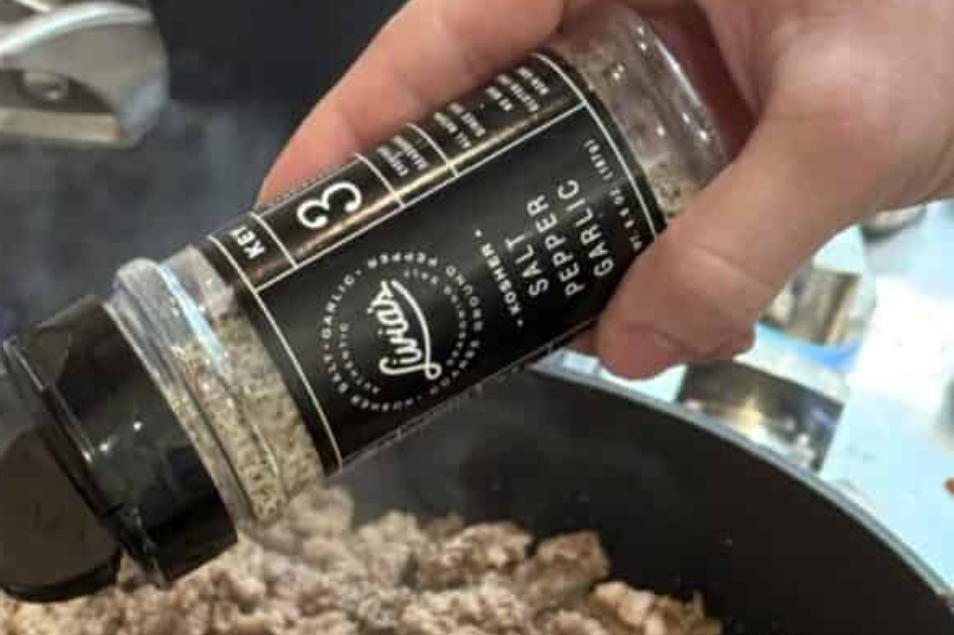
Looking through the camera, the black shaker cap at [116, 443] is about 56.6 centimetres away.
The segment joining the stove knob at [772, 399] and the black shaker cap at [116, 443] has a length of 29.4 centimetres.
